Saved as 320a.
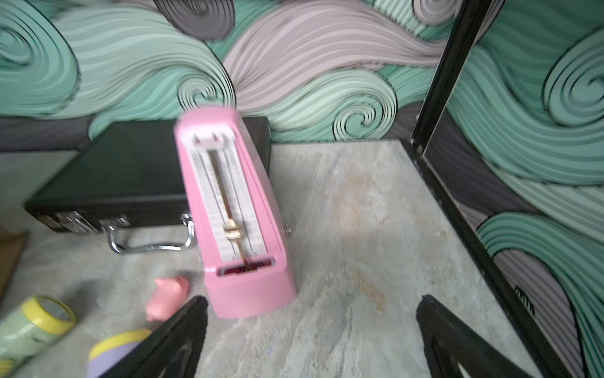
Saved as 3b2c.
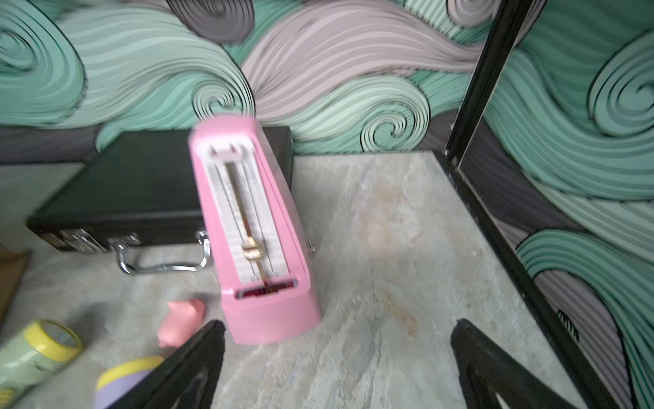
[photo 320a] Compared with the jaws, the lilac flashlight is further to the left in the image.
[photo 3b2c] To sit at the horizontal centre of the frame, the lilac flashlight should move right.
